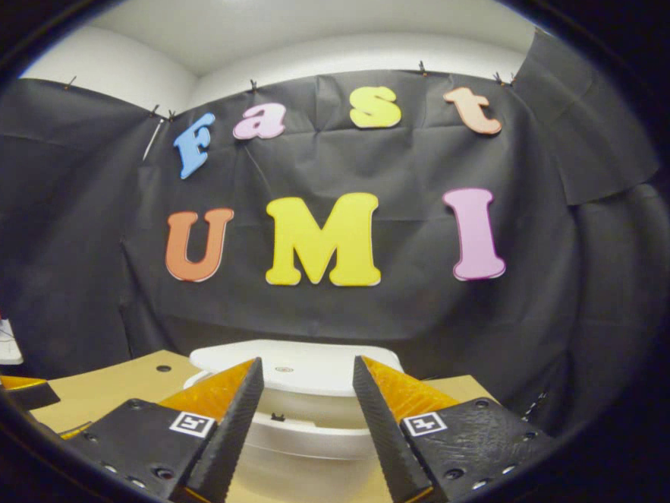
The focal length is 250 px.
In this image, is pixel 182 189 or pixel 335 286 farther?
pixel 182 189

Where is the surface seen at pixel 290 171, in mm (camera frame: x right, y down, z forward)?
(-144, -308, 764)

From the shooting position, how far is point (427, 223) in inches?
26.25

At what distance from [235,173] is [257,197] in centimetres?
17.2

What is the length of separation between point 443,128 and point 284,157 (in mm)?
589

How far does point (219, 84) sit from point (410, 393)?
71.97 inches

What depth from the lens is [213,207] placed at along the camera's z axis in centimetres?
79.8

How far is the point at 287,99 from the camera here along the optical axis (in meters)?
0.835

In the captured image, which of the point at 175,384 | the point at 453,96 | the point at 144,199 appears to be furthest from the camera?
the point at 144,199

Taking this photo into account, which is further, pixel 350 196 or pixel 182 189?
pixel 182 189

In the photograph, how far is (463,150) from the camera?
2.184 ft

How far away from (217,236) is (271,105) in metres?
0.671

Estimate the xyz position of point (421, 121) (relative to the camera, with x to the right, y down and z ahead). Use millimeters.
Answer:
(329, -534, 725)

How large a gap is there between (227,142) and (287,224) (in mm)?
536

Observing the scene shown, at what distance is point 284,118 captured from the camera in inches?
32.18

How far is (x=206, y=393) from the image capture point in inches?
3.33

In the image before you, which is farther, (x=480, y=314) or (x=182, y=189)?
(x=182, y=189)

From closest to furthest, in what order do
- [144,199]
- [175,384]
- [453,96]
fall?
[175,384] < [453,96] < [144,199]

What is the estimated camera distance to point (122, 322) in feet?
2.415

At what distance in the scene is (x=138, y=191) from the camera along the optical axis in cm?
82.6

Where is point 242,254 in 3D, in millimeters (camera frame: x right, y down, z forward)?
(-303, 12, 749)

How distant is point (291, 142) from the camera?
2.597 feet

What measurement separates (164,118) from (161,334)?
4.153 feet
